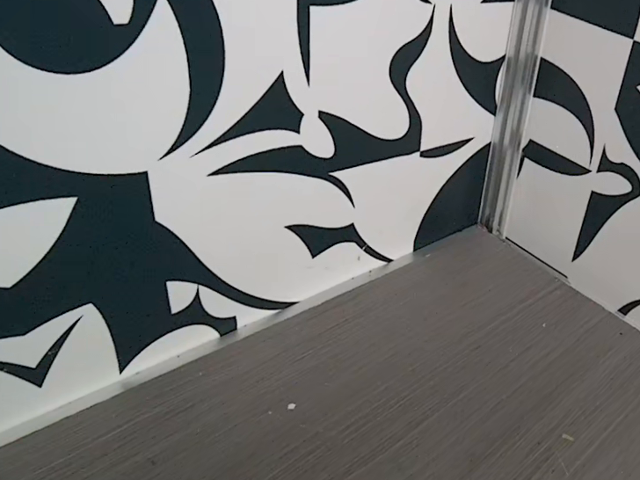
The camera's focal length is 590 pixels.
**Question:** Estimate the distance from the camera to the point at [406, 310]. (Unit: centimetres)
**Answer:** ~69.5 centimetres

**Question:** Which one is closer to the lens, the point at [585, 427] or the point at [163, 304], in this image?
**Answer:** The point at [585, 427]

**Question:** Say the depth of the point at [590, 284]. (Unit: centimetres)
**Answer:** ~77.7 centimetres

